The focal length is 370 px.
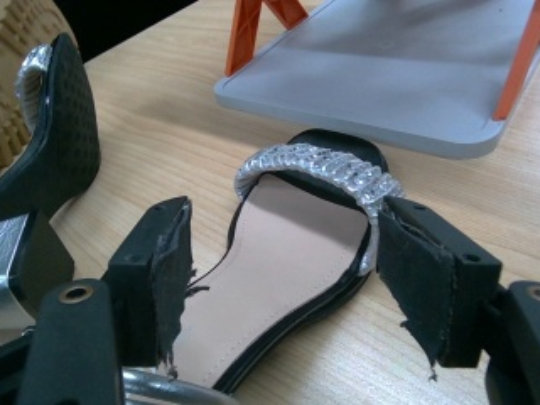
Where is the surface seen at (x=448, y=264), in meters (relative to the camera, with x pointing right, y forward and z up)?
(0.035, 0.074, -0.012)

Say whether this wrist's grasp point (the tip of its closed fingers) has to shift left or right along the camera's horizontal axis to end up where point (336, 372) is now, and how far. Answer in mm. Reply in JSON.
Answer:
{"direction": "right", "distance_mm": 25}

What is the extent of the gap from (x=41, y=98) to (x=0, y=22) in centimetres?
21.0

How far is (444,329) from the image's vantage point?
75mm

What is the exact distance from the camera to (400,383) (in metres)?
0.150

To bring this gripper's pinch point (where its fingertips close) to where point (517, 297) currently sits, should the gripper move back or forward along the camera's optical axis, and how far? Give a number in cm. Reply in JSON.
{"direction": "back", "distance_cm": 4.6}

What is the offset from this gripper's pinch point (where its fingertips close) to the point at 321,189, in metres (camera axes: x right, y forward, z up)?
(0.025, 0.097, 0.016)

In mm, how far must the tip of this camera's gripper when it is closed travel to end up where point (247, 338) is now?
55

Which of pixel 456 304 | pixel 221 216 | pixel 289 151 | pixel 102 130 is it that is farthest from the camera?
pixel 102 130

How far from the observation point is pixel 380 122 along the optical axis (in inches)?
10.19

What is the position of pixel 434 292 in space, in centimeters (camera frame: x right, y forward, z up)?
(3.4, 7.8, -1.9)

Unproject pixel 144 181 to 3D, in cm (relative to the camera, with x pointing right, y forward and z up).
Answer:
(-9.9, 28.3, 1.7)

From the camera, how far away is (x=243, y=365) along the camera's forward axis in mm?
130

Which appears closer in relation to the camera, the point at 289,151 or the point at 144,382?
the point at 144,382

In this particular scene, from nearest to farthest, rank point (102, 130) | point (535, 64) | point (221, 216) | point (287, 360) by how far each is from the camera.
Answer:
point (287, 360) < point (221, 216) < point (535, 64) < point (102, 130)

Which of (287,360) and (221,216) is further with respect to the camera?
(221,216)

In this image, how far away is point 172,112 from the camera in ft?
1.162

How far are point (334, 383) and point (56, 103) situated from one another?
24.3 cm

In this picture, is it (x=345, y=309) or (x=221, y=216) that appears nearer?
(x=345, y=309)

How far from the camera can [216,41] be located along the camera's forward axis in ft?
1.504

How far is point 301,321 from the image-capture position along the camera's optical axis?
6.03 inches

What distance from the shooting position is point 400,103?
0.271 meters

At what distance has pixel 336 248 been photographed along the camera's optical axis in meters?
0.183

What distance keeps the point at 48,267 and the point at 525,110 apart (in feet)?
1.034

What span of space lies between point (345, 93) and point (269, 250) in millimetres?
168

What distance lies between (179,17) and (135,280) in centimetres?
58.4

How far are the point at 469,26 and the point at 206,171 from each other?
26.9 cm
